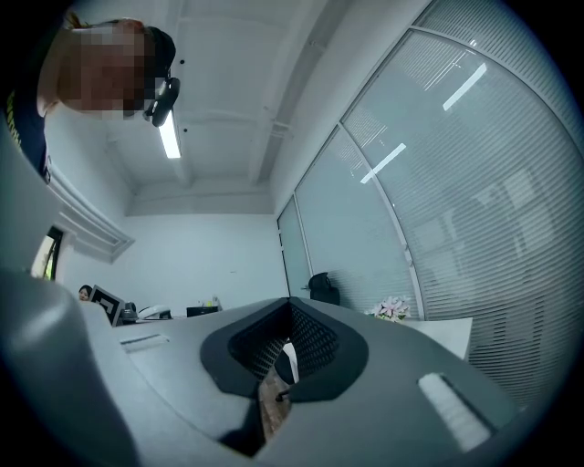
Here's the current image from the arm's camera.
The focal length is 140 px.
When point (x=317, y=152) and point (x=391, y=228) are compared by camera distance, the farther is point (x=317, y=152).
The depth at point (x=352, y=180) is 1.026 m.
distance from point (x=352, y=180) to point (x=403, y=132) is roughly 0.510 m
